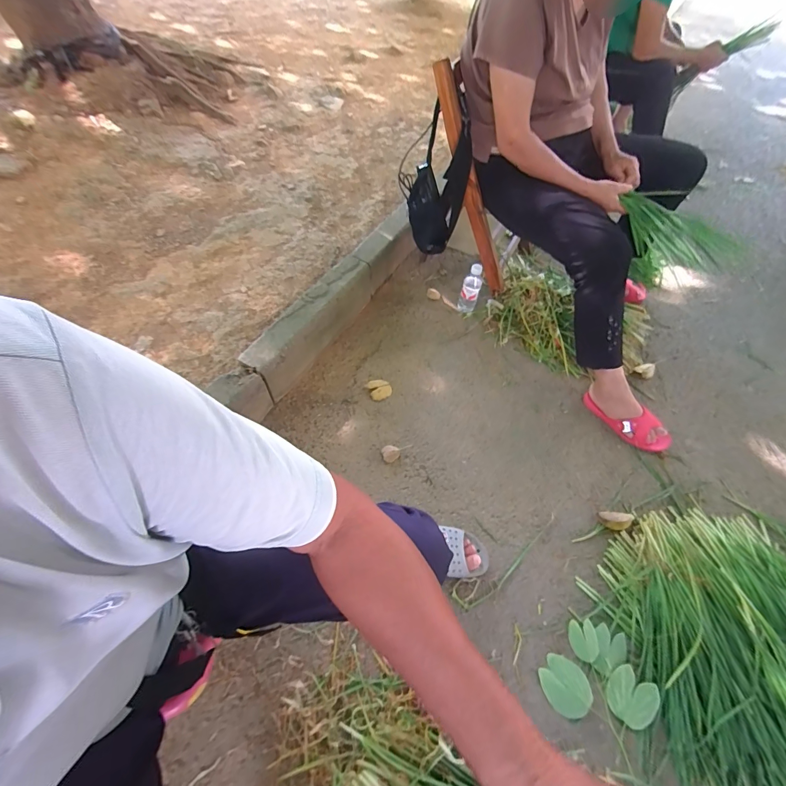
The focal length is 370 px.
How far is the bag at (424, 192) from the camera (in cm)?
110.3
